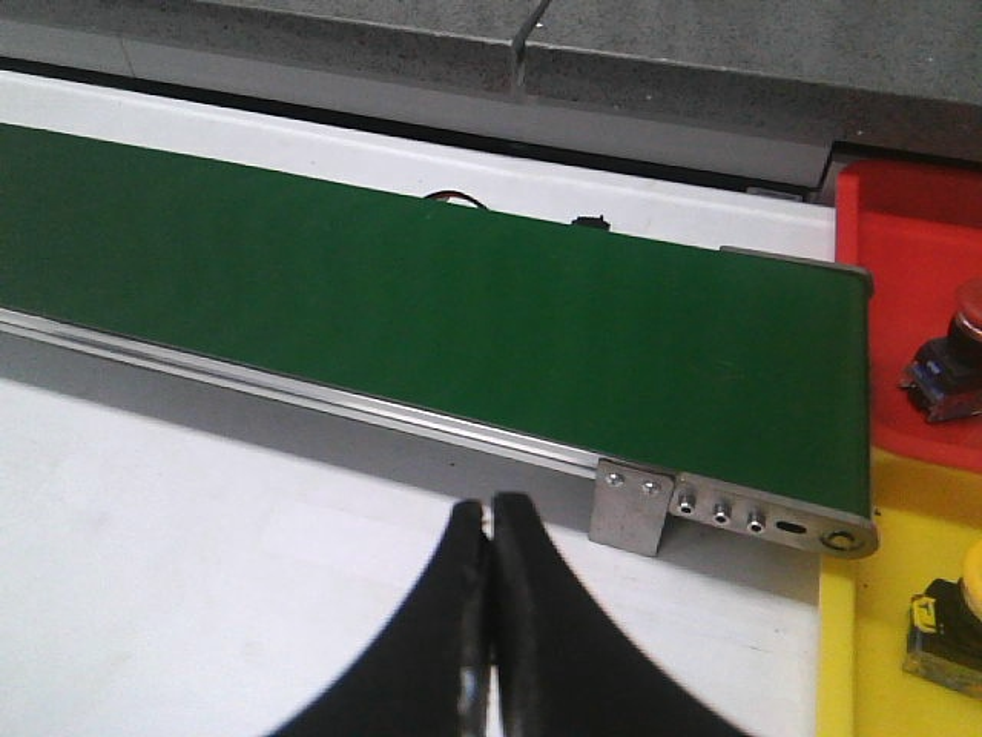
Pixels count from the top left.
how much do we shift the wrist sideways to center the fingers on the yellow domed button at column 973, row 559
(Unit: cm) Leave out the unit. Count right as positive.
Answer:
+17.8
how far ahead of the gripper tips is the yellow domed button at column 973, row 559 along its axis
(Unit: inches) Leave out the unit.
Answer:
5.6
